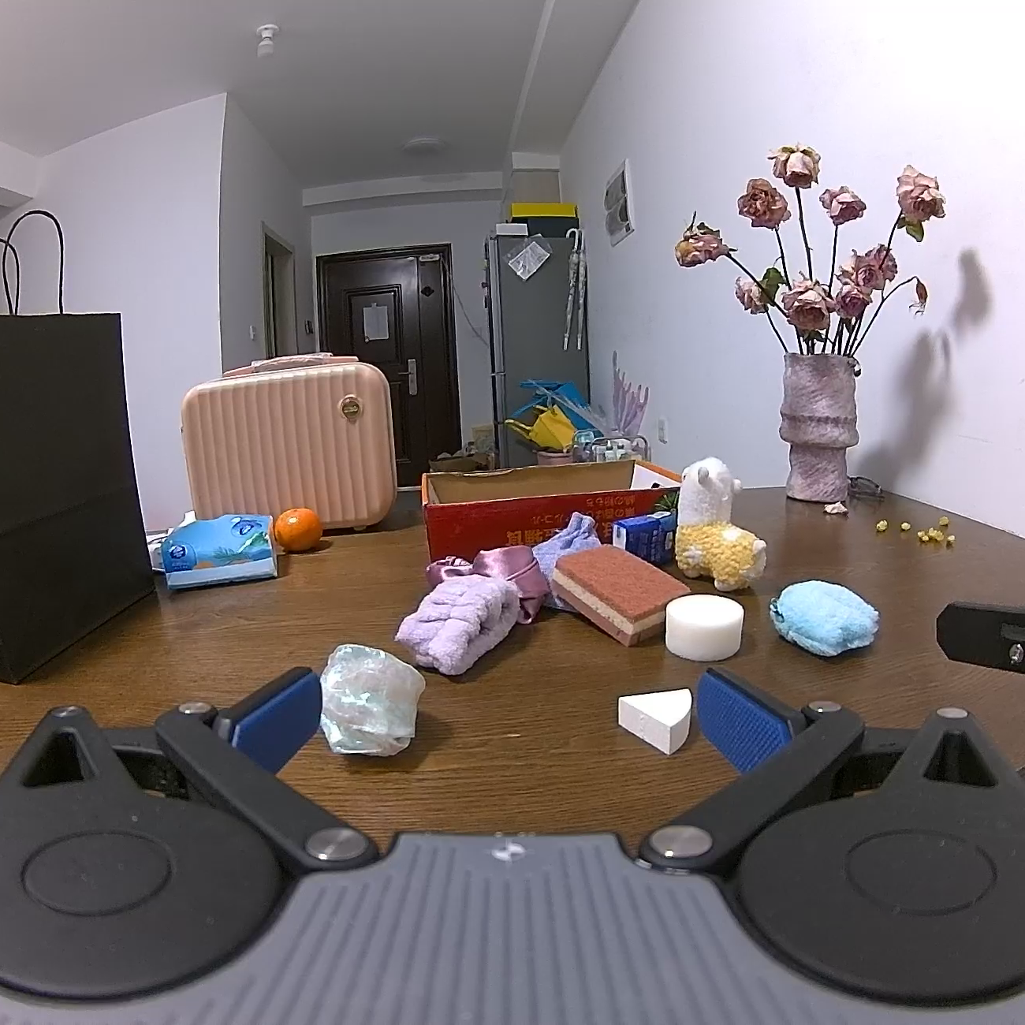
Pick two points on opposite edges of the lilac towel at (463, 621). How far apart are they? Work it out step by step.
Physical size ≈ 6.3 cm
Edge pixels: (432, 590), (490, 648)
Apparent size = √((490 - 432)² + (648 - 590)²) = 82 px
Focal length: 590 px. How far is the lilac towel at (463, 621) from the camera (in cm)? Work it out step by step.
Distance = focal length × physical size / apparent size = 590 × 6.3 / 82 = 45.3 cm
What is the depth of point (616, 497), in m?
0.663
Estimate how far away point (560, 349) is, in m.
3.302
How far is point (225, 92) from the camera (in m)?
2.252
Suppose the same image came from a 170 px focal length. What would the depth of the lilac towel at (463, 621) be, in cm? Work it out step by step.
Distance = focal length × physical size / apparent size = 170 × 6.3 / 82 = 13.1 cm
